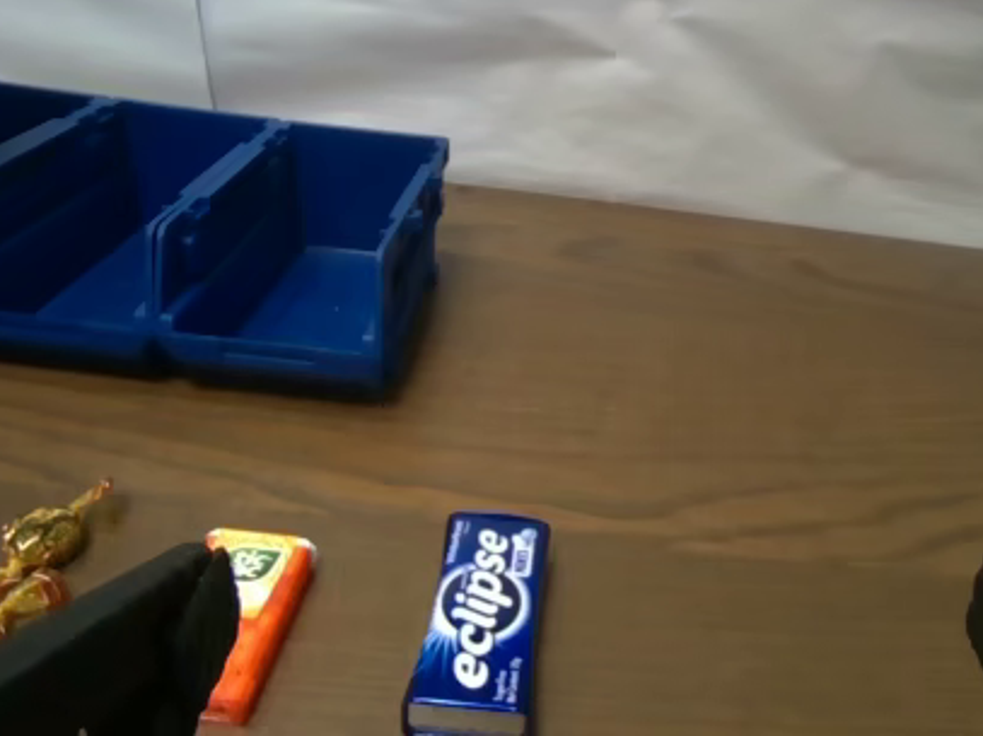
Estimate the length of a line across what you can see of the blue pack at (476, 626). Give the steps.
Real size ≈ 3.4 cm
Opposite edges: (430, 621), (535, 633)
Size in pixels = √((535 − 430)² + (633 − 621)²) = 106 px
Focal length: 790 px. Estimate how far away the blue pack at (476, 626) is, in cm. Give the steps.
Distance = focal length × real size / size in pixels = 790 × 3.4 / 106 = 25.3 cm
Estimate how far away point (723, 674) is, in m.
0.280
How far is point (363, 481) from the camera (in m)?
0.338
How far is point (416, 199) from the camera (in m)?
0.399
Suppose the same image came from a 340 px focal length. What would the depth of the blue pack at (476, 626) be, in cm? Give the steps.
Distance = focal length × real size / size in pixels = 340 × 3.4 / 106 = 10.9 cm
